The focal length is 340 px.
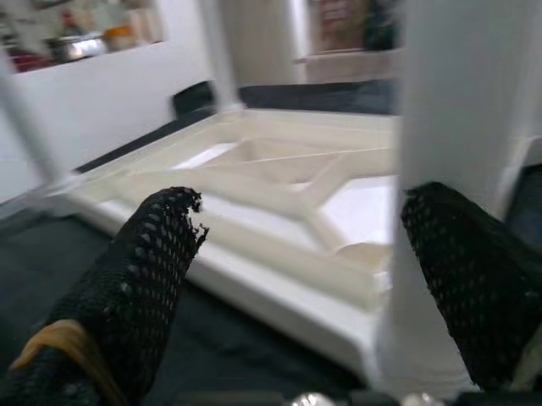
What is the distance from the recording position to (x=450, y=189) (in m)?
0.094

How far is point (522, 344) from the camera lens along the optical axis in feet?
0.200

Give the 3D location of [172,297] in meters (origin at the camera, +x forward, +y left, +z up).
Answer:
(0.076, 0.022, -0.022)

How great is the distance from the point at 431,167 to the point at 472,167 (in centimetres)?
1.1

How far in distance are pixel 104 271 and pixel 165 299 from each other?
15 mm

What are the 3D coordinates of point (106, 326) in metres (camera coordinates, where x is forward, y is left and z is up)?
(0.057, 0.027, -0.021)

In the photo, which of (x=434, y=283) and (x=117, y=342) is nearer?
(x=117, y=342)

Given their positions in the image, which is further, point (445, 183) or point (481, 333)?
point (445, 183)

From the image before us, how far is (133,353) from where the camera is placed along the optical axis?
61 mm

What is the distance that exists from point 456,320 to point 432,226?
2.3cm

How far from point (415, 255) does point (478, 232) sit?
0.093 feet

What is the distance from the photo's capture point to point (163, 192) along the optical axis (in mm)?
92

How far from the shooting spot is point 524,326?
61 millimetres

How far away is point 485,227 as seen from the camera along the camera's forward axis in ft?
0.243

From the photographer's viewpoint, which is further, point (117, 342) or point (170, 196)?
point (170, 196)

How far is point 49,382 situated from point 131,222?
0.034m

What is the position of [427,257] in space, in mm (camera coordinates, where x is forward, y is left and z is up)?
(88, -40, -15)

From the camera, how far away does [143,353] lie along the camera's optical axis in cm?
6.3

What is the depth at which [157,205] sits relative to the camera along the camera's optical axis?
8.3cm

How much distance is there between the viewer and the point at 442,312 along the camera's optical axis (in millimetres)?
82
